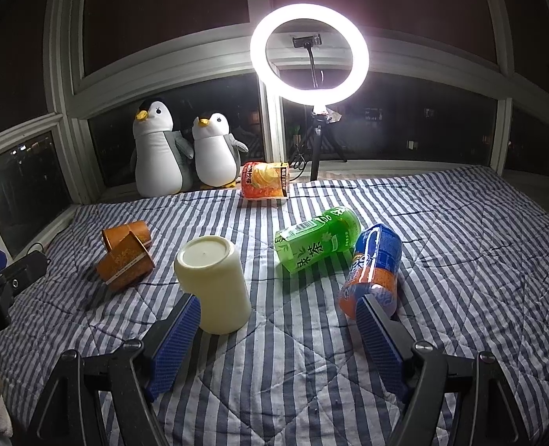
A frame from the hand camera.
> What's the additional depth of the point at (118, 169) compared with the point at (399, 82)?
1: 0.326 metres
2: 0.169 metres
2: 0.169 metres
> Check whether the distance from the camera to the point at (114, 316) is below 0.14 metres.
1: No
2: Yes
1: No
> Please compute the straight-line distance between the point at (199, 106) and the point at (118, 169).
1: 0.397 metres
2: 0.656 metres
1: 0.397 metres
> Is the point at (181, 201) further back in the scene than the point at (300, 400)?
1: No
2: Yes
2: Yes
> Measured from the camera, is the point at (423, 251) farther than the point at (199, 106)?
1: No
2: Yes
1: No
